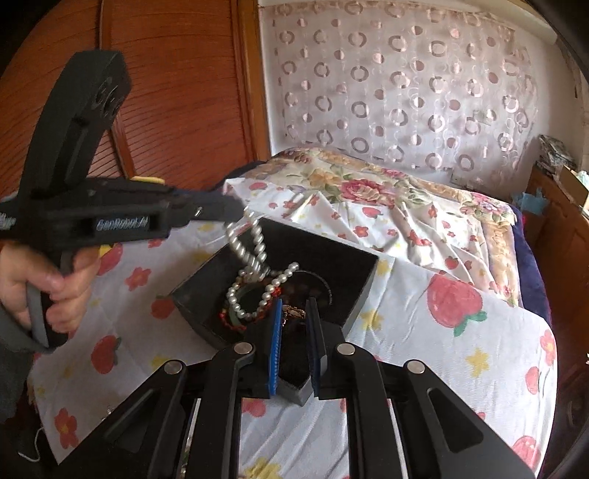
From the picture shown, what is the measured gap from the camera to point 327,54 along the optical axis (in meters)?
1.340

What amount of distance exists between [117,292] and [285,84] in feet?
6.990

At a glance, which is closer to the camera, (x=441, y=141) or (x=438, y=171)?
(x=441, y=141)

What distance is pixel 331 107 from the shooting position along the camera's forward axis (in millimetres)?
1658

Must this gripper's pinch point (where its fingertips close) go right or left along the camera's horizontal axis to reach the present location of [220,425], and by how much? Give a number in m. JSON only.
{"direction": "left", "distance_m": 0.020}

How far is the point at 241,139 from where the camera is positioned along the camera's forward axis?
111.8 centimetres

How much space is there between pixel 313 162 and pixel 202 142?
22.36 inches

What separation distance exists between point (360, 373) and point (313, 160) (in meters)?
1.187

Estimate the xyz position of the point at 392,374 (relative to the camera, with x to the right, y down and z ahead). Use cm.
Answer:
(3.6, 4.6, 6.8)

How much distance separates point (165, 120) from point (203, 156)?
27.3 cm

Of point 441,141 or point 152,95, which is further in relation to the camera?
point 441,141

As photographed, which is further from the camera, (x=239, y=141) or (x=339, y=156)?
(x=339, y=156)

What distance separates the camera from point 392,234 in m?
0.701

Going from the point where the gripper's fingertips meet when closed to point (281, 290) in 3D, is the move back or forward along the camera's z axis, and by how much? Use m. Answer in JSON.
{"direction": "forward", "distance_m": 0.080}

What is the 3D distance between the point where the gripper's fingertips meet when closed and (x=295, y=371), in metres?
0.072

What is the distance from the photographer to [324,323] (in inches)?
3.82

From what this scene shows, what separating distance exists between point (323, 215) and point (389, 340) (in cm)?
64.8

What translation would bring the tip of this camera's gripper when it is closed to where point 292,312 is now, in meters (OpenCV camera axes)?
(-0.002, 0.019, 0.061)

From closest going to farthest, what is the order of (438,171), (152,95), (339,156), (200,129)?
(152,95)
(200,129)
(339,156)
(438,171)

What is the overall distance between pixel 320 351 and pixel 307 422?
0.353 feet

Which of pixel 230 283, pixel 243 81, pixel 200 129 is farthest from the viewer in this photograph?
pixel 243 81

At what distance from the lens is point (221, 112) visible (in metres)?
0.930

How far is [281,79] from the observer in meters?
1.662

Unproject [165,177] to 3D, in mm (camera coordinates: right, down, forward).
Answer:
(-534, -298, 804)

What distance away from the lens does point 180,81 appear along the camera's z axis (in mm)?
666

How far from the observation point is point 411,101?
4.253 feet

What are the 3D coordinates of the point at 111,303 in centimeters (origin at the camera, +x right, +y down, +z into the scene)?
(-24.0, 7.3, 22.2)
